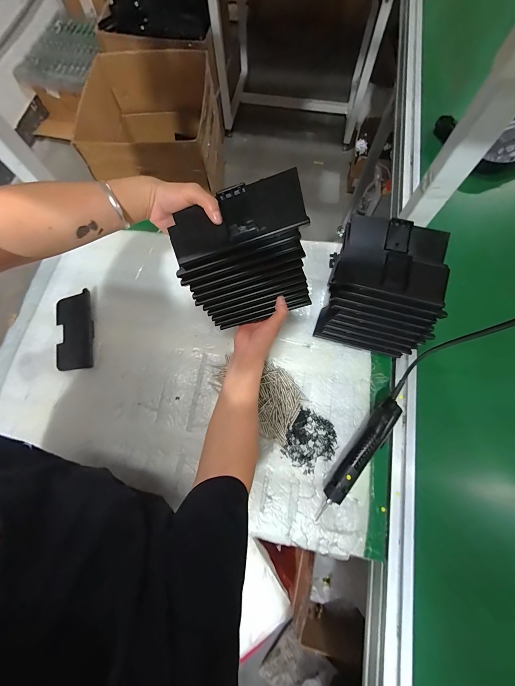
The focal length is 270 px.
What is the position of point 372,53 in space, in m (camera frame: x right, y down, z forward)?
(0.547, -1.379, 1.245)

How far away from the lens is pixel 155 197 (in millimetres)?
346

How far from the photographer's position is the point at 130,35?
1.265 m

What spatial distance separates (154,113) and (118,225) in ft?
5.334

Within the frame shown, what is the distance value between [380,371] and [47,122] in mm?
2553

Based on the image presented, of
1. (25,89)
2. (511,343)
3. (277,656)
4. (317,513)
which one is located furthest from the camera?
(25,89)

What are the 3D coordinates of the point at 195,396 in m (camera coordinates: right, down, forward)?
(-0.120, 0.101, 0.530)

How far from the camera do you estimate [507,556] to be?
767 mm

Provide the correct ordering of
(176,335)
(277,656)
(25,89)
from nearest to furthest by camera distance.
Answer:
(176,335)
(277,656)
(25,89)

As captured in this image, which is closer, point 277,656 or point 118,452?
point 118,452

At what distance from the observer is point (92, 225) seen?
1.048 feet

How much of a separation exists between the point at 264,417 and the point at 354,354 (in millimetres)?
217

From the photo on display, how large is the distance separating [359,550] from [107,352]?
578 mm

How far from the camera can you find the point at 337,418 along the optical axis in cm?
51.2

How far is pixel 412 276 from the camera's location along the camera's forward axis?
0.431 metres

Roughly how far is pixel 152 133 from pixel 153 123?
0.049 m

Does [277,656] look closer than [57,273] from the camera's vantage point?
No

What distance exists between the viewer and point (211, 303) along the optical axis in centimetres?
42.8

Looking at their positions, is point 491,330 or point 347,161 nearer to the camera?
point 491,330

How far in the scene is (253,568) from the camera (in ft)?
2.254

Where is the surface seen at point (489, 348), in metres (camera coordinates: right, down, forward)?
(0.557, 0.012, 0.653)

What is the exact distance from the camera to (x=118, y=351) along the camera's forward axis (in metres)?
0.555

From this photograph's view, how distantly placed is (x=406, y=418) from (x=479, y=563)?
0.689m
